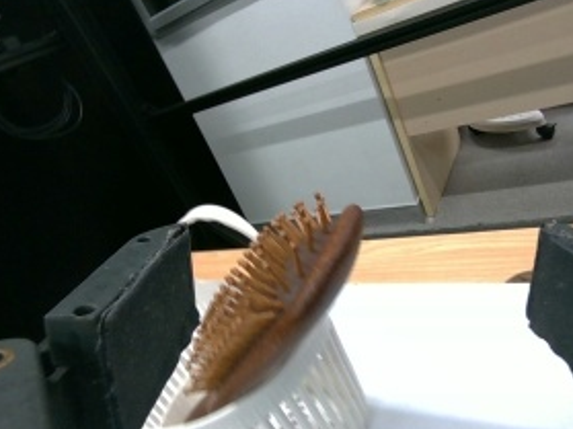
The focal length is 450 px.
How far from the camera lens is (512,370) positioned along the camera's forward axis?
26.5cm

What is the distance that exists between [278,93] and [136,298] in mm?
1507

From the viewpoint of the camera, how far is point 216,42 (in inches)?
59.82

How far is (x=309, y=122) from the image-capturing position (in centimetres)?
153.2

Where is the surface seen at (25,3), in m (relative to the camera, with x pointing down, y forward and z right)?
(-0.608, 1.346, -0.744)

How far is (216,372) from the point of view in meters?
0.206

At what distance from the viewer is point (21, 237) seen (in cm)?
137.3

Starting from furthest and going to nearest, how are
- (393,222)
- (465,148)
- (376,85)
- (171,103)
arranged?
(465,148) → (393,222) → (171,103) → (376,85)

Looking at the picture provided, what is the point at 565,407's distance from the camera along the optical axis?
232mm

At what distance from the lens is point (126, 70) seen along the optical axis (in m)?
1.470

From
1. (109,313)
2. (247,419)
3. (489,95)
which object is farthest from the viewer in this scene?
(489,95)

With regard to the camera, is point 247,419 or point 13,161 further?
point 13,161

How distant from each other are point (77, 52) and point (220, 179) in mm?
582

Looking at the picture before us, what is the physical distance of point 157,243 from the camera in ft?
0.298

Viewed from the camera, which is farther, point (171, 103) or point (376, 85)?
point (171, 103)

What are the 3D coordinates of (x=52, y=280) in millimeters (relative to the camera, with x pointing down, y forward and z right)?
(202, 1424, -713)

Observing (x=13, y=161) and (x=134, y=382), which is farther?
(x=13, y=161)

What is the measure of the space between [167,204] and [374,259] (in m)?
1.288

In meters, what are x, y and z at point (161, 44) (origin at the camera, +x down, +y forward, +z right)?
(-0.605, 1.626, -0.439)

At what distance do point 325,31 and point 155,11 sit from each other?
63.3cm

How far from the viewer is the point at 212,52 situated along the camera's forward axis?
1548 mm

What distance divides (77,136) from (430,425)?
1.477m

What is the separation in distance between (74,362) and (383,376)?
0.274m
